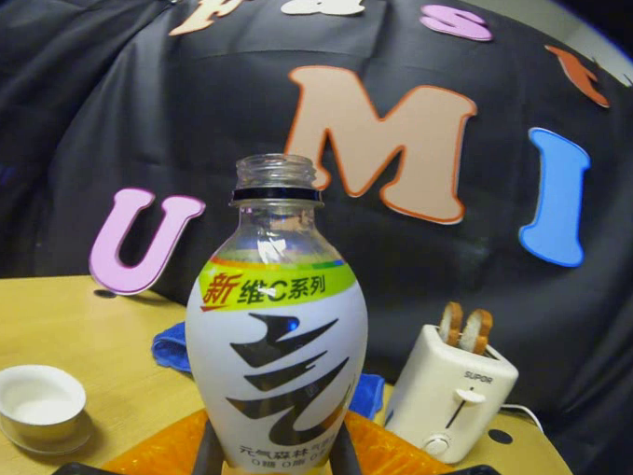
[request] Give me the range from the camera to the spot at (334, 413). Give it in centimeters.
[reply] Estimated at 8.9 cm.
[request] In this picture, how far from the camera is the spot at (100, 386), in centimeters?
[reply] Maybe 23.2 cm.
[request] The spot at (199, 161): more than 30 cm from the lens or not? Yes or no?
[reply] Yes
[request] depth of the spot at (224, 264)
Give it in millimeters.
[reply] 94 mm or so.
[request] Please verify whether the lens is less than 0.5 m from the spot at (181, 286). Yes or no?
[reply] No
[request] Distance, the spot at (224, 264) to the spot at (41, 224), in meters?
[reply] It's about 1.189 m.
